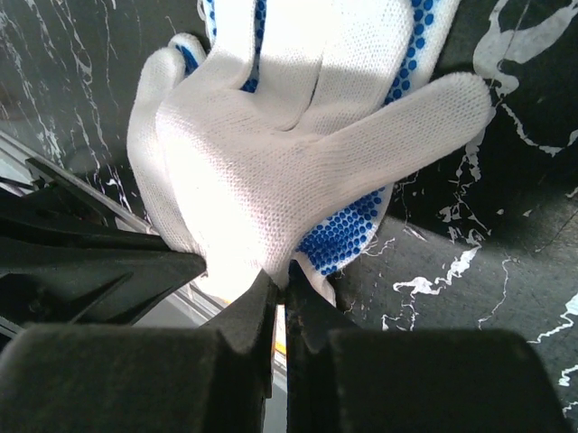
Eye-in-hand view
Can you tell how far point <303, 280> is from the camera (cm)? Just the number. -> 11.4
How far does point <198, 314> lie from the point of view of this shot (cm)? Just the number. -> 34.0
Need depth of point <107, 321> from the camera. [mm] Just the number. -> 192
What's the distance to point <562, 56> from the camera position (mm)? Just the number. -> 98
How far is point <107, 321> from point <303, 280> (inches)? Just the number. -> 5.3
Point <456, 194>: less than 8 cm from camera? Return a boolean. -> False
